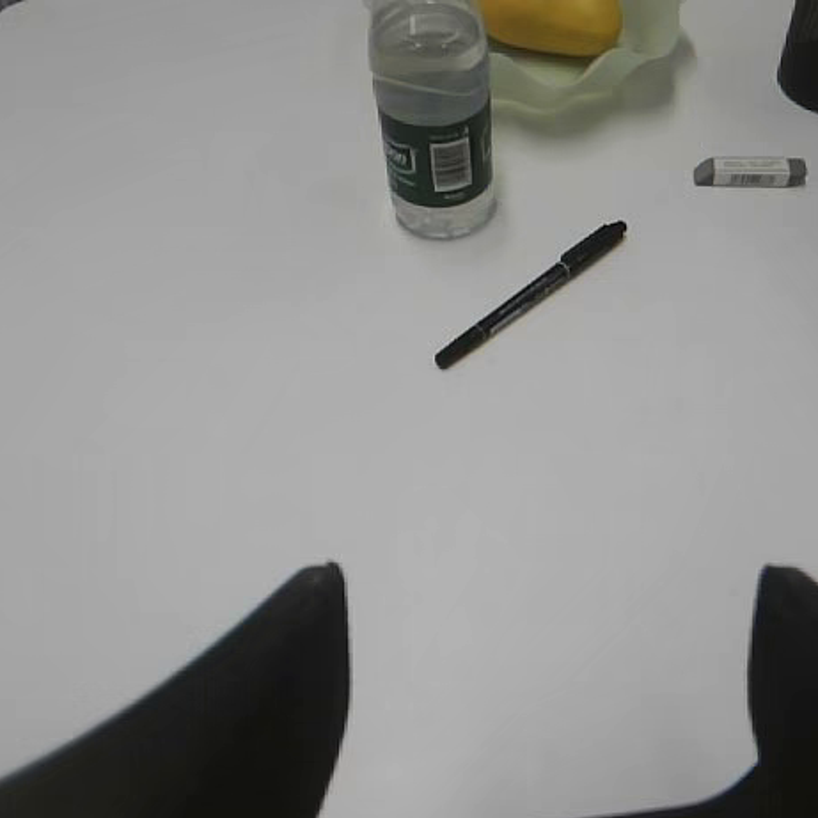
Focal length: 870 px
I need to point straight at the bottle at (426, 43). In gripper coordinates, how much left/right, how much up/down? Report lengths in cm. Shift 5.3 centimetres to the left and 8.2 centimetres up.
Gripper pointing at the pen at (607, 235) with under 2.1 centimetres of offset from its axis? no
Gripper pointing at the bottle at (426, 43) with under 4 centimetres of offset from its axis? no
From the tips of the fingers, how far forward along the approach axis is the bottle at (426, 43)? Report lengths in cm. About 34.8 centimetres.
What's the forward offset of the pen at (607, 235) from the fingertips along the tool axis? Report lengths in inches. 15.3 inches from the fingertips.
